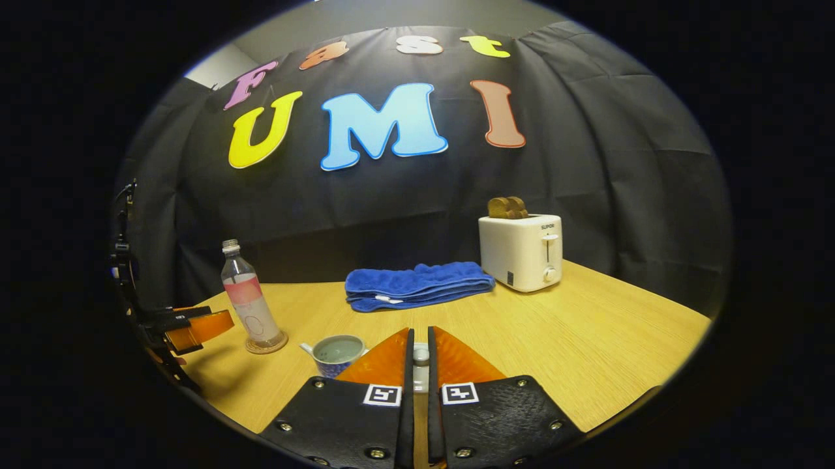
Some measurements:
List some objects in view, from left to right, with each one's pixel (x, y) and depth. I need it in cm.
blue and white cup: [332, 355], 17.9 cm
blue towel: [366, 290], 44.4 cm
colorful letter: [408, 106], 55.7 cm
colorful letter: [503, 132], 59.1 cm
white toaster: [524, 255], 37.4 cm

